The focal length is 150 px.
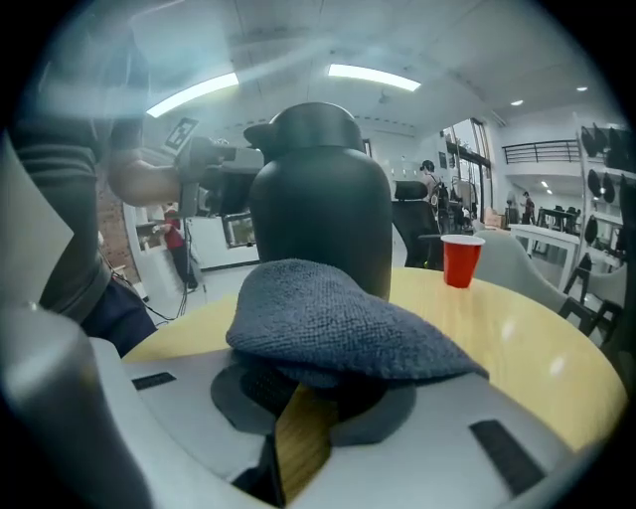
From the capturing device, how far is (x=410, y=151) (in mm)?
2882

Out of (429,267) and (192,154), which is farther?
(429,267)

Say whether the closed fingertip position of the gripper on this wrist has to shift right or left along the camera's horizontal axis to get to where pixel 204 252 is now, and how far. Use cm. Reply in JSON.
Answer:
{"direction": "left", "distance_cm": 263.3}

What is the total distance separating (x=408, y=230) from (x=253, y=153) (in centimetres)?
118.1

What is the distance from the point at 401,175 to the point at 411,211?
219.7cm

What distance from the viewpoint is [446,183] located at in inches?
125.48

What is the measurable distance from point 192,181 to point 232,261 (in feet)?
11.490

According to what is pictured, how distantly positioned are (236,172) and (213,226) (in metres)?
3.620

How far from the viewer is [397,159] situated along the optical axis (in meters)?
2.526

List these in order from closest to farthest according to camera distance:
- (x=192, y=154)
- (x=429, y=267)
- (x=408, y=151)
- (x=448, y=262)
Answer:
(x=192, y=154), (x=448, y=262), (x=429, y=267), (x=408, y=151)

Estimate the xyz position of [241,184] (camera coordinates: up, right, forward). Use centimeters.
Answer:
(10.7, -11.1, 19.4)

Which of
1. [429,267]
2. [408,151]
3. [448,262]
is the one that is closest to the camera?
[448,262]

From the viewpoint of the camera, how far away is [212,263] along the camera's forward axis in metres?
3.094

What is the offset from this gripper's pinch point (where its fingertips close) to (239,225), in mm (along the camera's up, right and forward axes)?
(792, -1758, 3035)

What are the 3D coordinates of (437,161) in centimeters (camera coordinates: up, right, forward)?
(259.0, 321.5, 299.1)

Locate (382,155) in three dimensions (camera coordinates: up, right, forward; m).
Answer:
(2.345, 1.466, 2.906)

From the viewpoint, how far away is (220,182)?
0.177m

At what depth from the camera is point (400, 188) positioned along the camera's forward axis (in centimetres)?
105.1

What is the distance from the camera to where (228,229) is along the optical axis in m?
3.136

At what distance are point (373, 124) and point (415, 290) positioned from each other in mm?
3981

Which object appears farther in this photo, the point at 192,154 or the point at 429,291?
the point at 429,291

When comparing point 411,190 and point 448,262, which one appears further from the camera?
point 411,190

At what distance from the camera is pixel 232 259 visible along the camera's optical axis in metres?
3.153

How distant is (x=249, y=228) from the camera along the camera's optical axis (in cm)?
315.0

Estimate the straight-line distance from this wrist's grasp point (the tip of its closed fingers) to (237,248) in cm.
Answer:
351.8

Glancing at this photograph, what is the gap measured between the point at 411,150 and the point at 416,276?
4.294 metres
